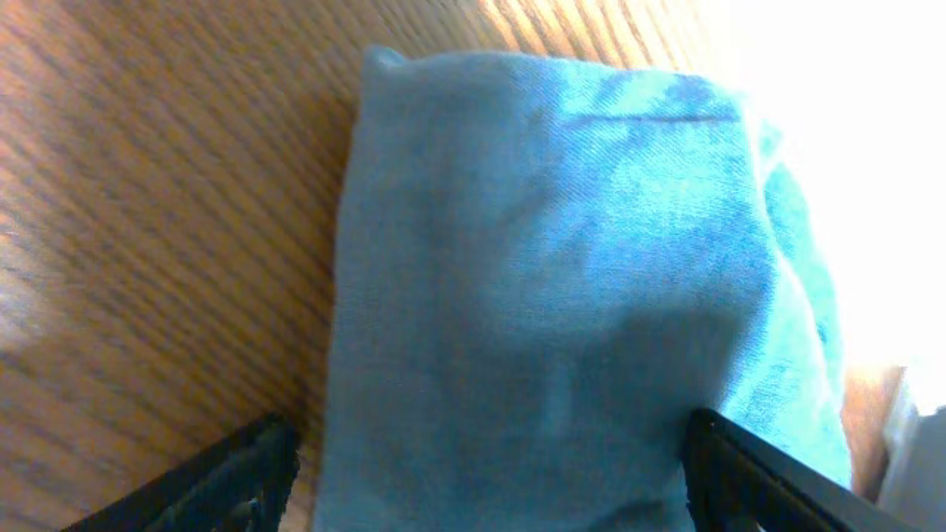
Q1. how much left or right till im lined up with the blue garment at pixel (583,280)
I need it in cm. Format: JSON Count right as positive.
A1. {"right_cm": 2.1}

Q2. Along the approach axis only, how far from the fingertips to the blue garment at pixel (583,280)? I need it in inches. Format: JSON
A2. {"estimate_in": 0.4}

